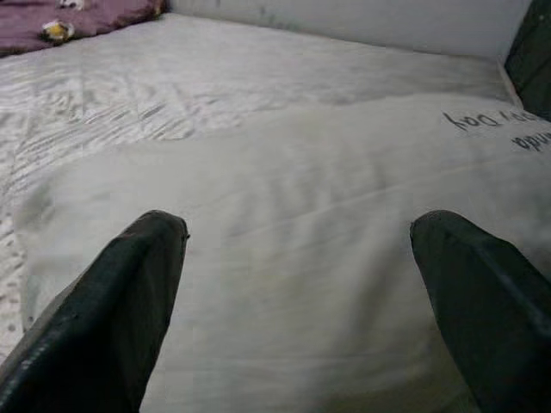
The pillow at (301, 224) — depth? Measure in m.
I'd say 0.209 m.
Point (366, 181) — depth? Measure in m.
I'd say 0.236 m.
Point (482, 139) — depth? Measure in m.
I'd say 0.293 m.
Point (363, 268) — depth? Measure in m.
I'd say 0.196 m.
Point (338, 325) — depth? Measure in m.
I'd say 0.177 m.
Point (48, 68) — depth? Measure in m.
I'd say 0.846 m.
